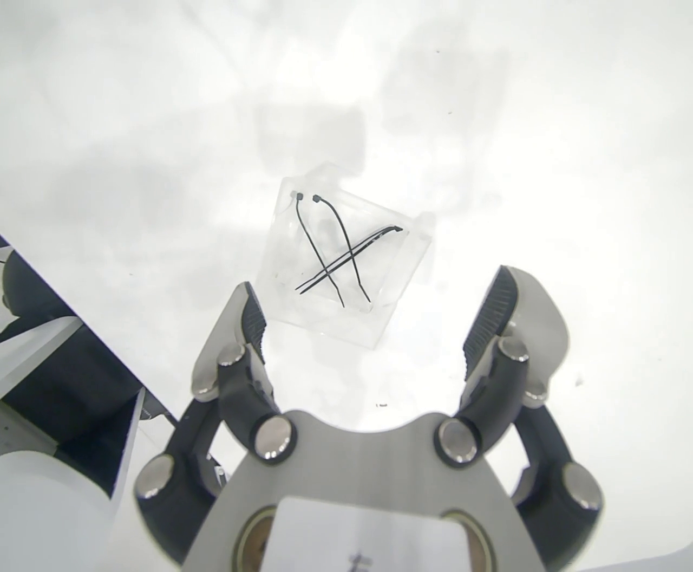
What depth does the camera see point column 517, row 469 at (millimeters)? Roughly 306mm.
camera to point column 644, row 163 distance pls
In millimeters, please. Roughly 175mm.
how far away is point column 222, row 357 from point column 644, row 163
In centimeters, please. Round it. Roughly 29cm.
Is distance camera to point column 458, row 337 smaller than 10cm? Nope.
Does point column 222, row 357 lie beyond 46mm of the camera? Yep.
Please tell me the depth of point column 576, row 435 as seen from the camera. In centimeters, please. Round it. Roughly 29cm.
